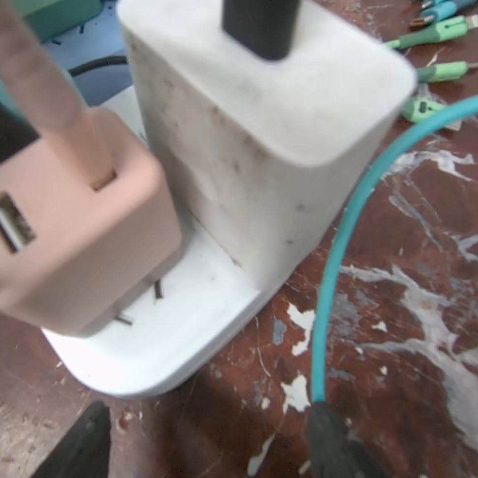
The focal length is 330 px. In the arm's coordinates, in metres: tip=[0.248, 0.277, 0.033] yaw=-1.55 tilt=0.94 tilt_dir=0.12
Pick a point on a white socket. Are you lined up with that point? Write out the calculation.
White socket: pixel (178, 339)
Spot straight below the gripper: (210, 414)
Error right in the picture ~ -0.006 m
Error up in the picture ~ 0.019 m
Picture right, in the arm's axes = (cos(yaw), sin(yaw)) = (cos(-1.55), sin(-1.55)) = (0.021, -1.000)
Picture up, in the arm's axes = (-sin(yaw), cos(yaw)) = (1.000, 0.021)
Move = error right * picture right + error up * picture up = -0.006 * (0.021, -1.000) + 0.019 * (1.000, 0.021) = (0.019, 0.006) m
Goal = tip + move = (0.248, 0.277) + (0.019, 0.006) = (0.267, 0.283) m
Length of the move = sqrt(0.019**2 + 0.006**2) = 0.01992 m
Lined up (within 0.02 m)? 0.01992 < 0.02, so yes
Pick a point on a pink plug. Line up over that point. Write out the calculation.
Pink plug: pixel (61, 236)
Spot straight below the gripper: (210, 414)
Error right in the picture ~ -0.019 m
Error up in the picture ~ 0.029 m
Picture right, in the arm's axes = (cos(yaw), sin(yaw)) = (cos(-1.55), sin(-1.55)) = (0.021, -1.000)
Picture up, in the arm's axes = (-sin(yaw), cos(yaw)) = (1.000, 0.021)
Move = error right * picture right + error up * picture up = -0.019 * (0.021, -1.000) + 0.029 * (1.000, 0.021) = (0.029, 0.020) m
Goal = tip + move = (0.248, 0.277) + (0.029, 0.020) = (0.277, 0.297) m
Length of the move = sqrt(0.029**2 + 0.020**2) = 0.035 m
Lined up before the move (within 0.02 m)? 0.035 >= 0.02, so no
